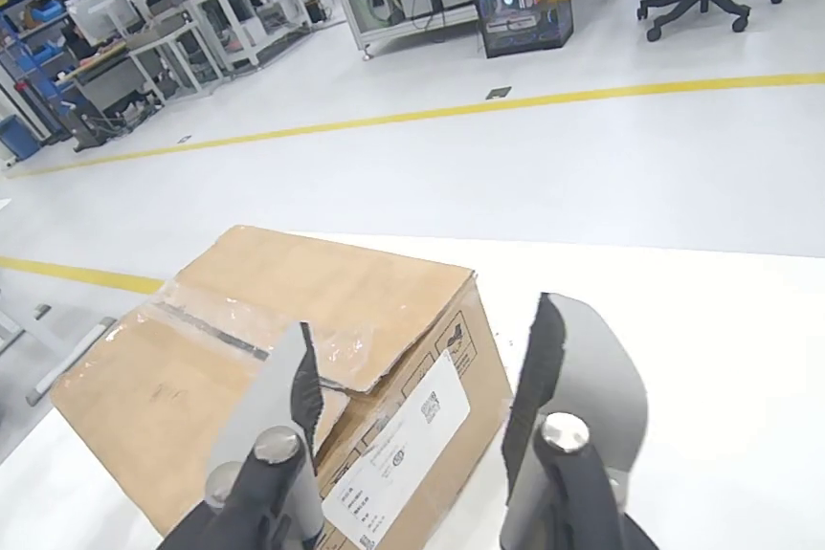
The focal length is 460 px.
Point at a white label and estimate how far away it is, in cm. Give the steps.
Position in the image: (402, 449)
Opposite edges: (342, 533), (460, 381)
Apparent span = √((460 - 342)² + (533 - 381)²) = 192 px
Real span ≈ 12.9 cm
Distance = focal length · real span / apparent span = 460 · 12.9 / 192 = 30.9 cm
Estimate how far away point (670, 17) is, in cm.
213.6
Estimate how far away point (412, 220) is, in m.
1.824
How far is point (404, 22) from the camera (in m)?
3.112
